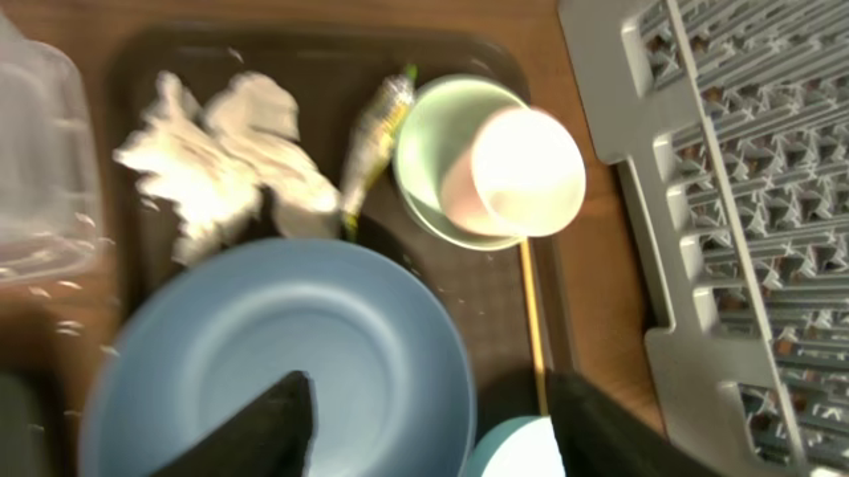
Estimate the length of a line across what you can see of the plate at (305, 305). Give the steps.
Real size ≈ 19.0 cm
Edges: (116, 357), (466, 357)
Size in pixels = 466 − 116 = 350 px
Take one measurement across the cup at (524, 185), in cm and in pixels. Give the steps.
Real size ≈ 7.6 cm
Edges: (469, 145), (571, 220)
Size in pixels = √((571 − 469)² + (220 − 145)²) = 127 px
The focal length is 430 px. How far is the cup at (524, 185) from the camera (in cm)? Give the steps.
Depth = focal length × real size / size in pixels = 430 × 7.6 / 127 = 25.7 cm
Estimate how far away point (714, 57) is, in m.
0.379
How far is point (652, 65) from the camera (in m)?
0.322
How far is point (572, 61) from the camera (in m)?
0.382
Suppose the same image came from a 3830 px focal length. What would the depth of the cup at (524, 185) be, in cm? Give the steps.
Depth = focal length × real size / size in pixels = 3830 × 7.6 / 127 = 229.2 cm
